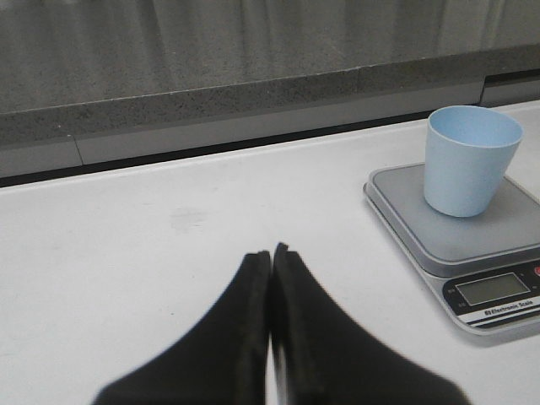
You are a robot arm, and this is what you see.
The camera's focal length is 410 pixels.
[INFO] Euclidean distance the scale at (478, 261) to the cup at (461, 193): 6.0 cm.
